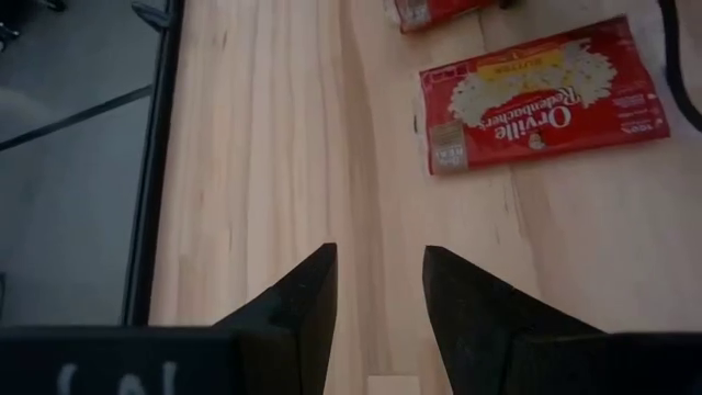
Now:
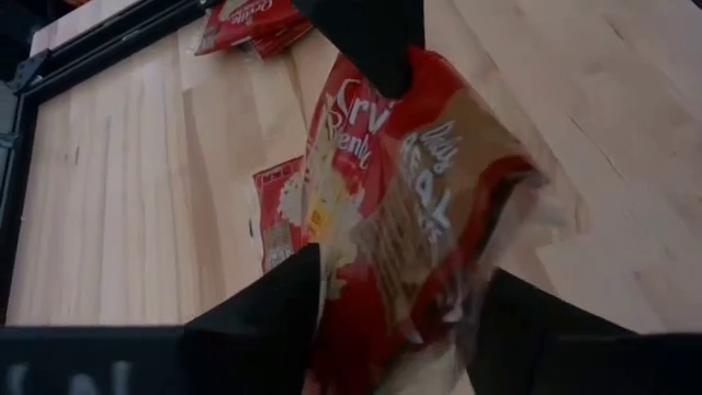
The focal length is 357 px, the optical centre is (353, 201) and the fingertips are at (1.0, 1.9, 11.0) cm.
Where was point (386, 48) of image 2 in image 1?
out of view
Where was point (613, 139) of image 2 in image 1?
out of view
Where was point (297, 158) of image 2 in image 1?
[475, 58]
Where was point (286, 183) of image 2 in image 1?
[461, 83]
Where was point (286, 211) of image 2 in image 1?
[460, 111]
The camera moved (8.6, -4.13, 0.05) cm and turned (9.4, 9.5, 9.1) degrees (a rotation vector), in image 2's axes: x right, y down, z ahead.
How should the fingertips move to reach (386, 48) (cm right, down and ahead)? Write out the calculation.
Match in image 1: out of view, so can't triangulate
Depth ≈ 9.5 cm
Right of the camera = (x − centre x) × depth / focal length = (386 − 353) × 9.5 / 357 = 0.9 cm
Down from the camera = (y − centre y) × depth / focal length = (48 − 201) × 9.5 / 357 = -4.1 cm
Offset = (right, down, depth) − fingertips = (0.9, -4.1, 9.5) − (1.0, 1.9, 11.0) = (-0.1, -6.0, -1.5) cm
Between the fingers? no
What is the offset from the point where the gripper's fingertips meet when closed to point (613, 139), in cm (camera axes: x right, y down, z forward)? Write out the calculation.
Match in image 1: out of view, so can't triangulate
Depth ≈ 26.0 cm
Right of the camera ≈ 19.2 cm
Down from the camera ≈ -4.5 cm
Offset = (right, down, depth) − fingertips = (19.2, -4.5, 26.0) − (1.0, 1.9, 11.0) = (18.2, -6.4, 15.0) cm
Between the fingers? no
